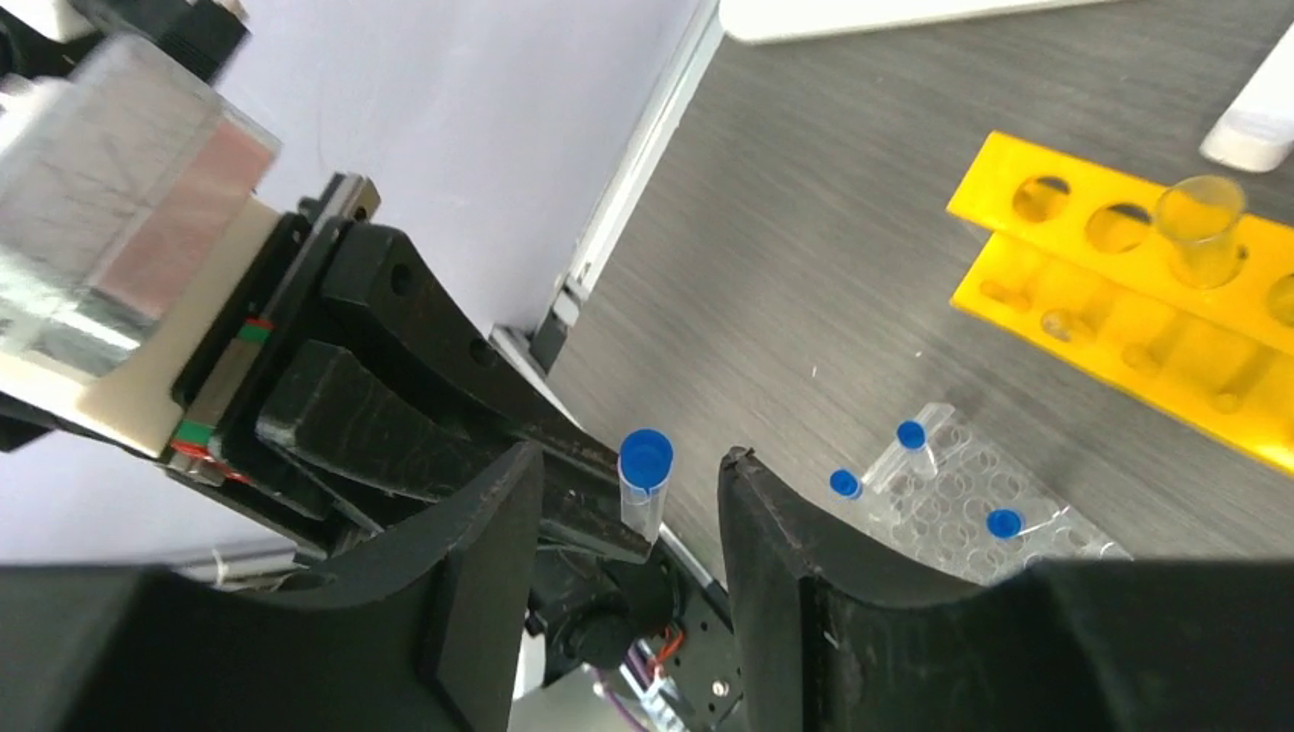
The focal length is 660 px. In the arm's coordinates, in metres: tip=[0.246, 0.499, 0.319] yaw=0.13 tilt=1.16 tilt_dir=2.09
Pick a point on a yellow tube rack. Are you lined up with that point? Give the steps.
Yellow tube rack: at (1039, 273)
Going straight down, the gripper lands at: (977, 461)
Gap right in the image ≈ 0.041 m
Gap up in the image ≈ 0.098 m
Image right, in the arm's axes = (cos(yaw), sin(yaw)) = (cos(0.13), sin(0.13)) = (0.992, 0.130)
Image up, in the arm's axes = (-sin(yaw), cos(yaw)) = (-0.130, 0.992)
Move = gap right × image right + gap up × image up = 0.041 × (0.992, 0.130) + 0.098 × (-0.130, 0.992) = (0.028, 0.103) m
Goal = tip + move = (0.246, 0.499) + (0.028, 0.103) = (0.274, 0.602) m
Distance to move = √(0.028² + 0.103²) = 0.107 m
Lined up (within 0.02 m)? 0.107 ≥ 0.02, so no
